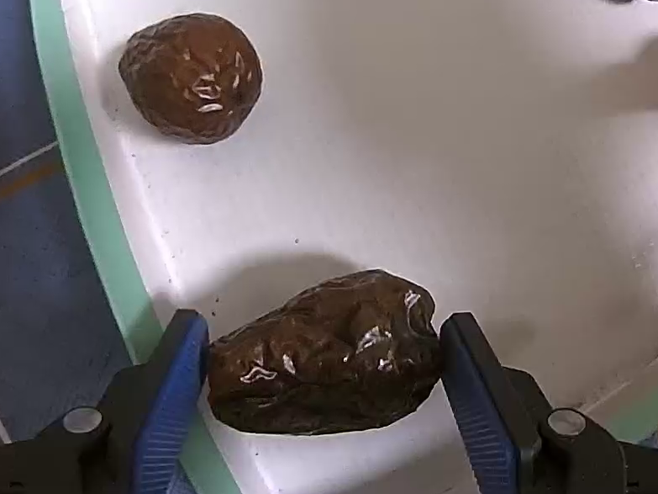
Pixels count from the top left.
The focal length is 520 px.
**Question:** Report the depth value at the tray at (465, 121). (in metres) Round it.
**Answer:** Approximately 0.15 m.

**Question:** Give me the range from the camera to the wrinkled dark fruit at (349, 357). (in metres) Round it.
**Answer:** 0.10 m from the camera.

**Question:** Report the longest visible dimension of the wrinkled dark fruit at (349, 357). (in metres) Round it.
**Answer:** I'd put the wrinkled dark fruit at (349, 357) at 0.05 m.

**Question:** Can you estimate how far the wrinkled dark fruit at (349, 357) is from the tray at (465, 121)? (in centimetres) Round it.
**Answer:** Straight line: 8 cm.

